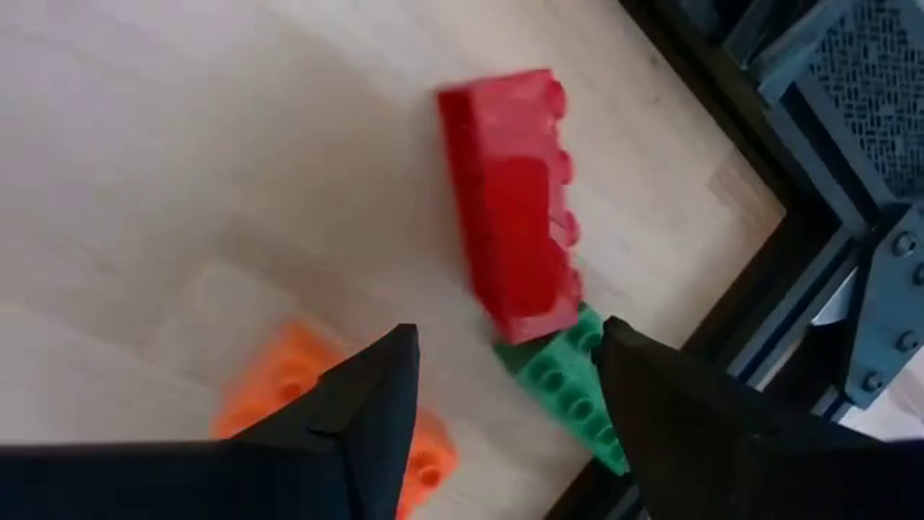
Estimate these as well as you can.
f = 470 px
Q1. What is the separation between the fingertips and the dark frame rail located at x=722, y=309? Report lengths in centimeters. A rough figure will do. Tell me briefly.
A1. 11cm away.

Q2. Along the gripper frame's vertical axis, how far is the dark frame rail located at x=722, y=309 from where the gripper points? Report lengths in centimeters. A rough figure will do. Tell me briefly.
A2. You'd move 2cm down.

